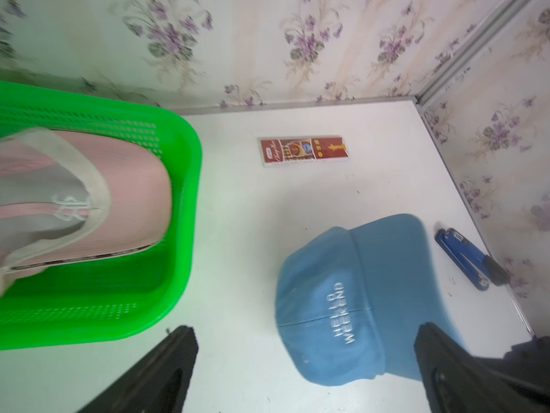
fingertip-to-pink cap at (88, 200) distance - 0.389 metres.
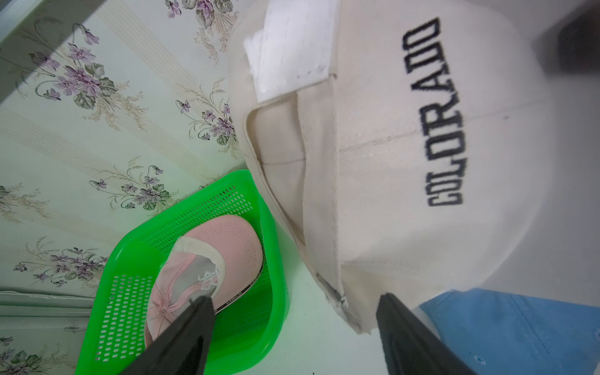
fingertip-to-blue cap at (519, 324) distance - 0.201 metres.
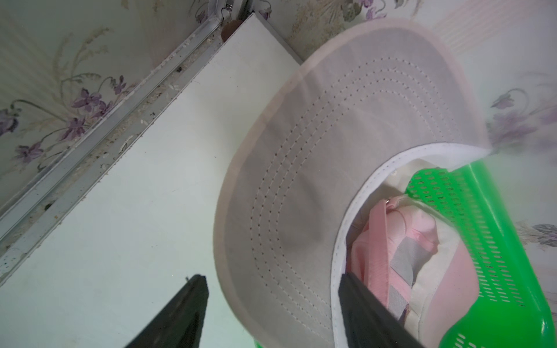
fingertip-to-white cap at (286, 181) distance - 0.046 metres.
